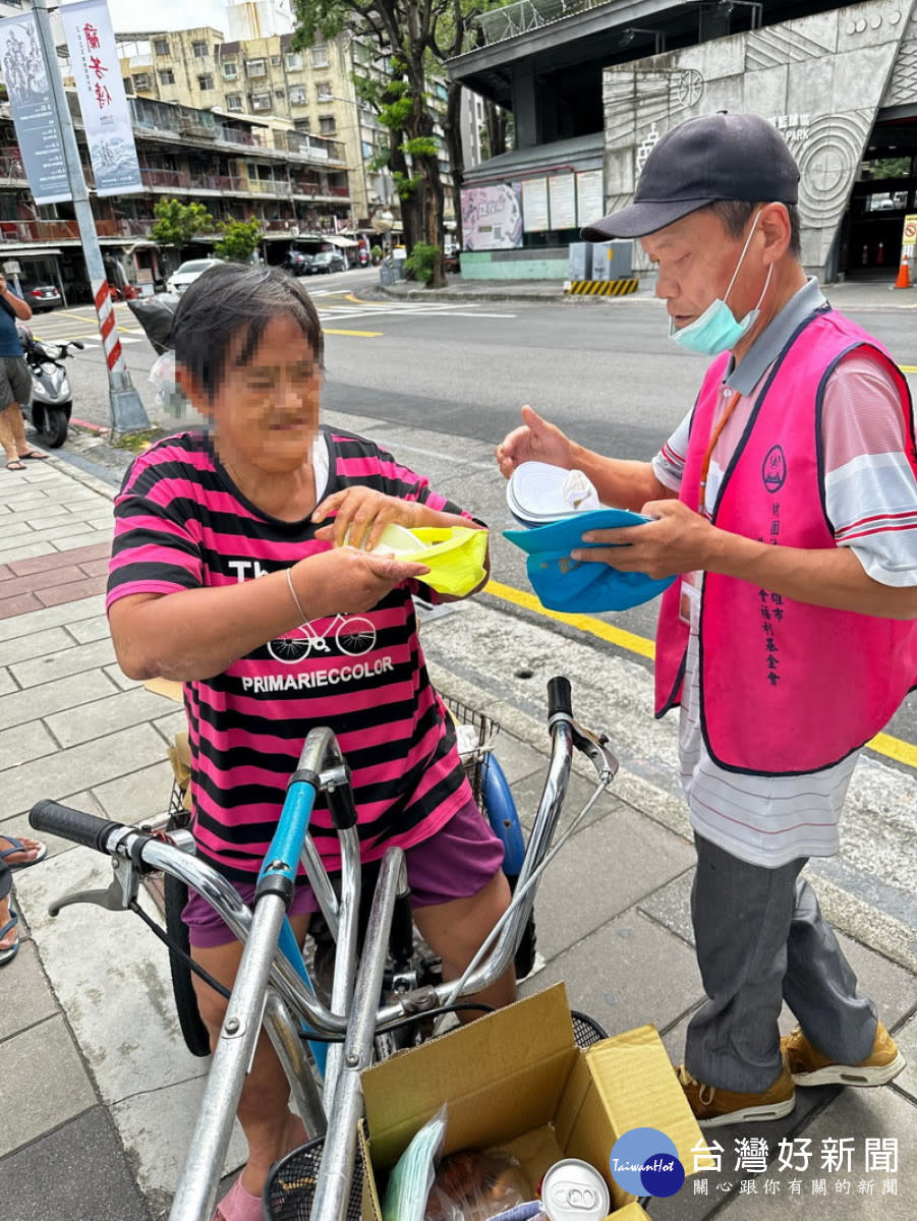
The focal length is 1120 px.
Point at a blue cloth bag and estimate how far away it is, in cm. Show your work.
Position in the image: (581, 575)
Opposite edges: (503, 536), (661, 592)
Size in the image = sqrt((661 - 503)**2 + (592 - 536)**2) = 168 px
Physical size ~ 22.7 cm
Depth = focal length * physical size / size in the image = 1120 * 22.7 / 168 = 151.3 cm
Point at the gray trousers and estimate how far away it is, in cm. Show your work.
Position in the image: (765, 972)
Opposite edges: (737, 857), (776, 1077)
Size in the image = sqrt((776 - 737)**2 + (1077 - 857)**2) = 223 px
Physical size ~ 35.4 cm
Depth = focal length * physical size / size in the image = 1120 * 35.4 / 223 = 177.8 cm
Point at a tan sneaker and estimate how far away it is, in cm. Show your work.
Position in the image: (842, 1073)
Opposite edges: (787, 1060), (906, 1063)
Size in the image = sqrt((906 - 787)**2 + (1063 - 1060)**2) = 119 px
Physical size ~ 20.0 cm
Depth = focal length * physical size / size in the image = 1120 * 20.0 / 119 = 188.2 cm
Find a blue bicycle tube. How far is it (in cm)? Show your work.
Position in the image: (287, 868)
Opposite edges: (287, 790), (322, 1073)
Size in the image = sqrt((322 - 287)**2 + (1073 - 790)**2) = 285 px
Physical size ~ 34.0 cm
Depth = focal length * physical size / size in the image = 1120 * 34.0 / 285 = 133.6 cm
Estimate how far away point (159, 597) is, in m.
1.397
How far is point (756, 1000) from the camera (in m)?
1.736
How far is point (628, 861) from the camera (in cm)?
248.9
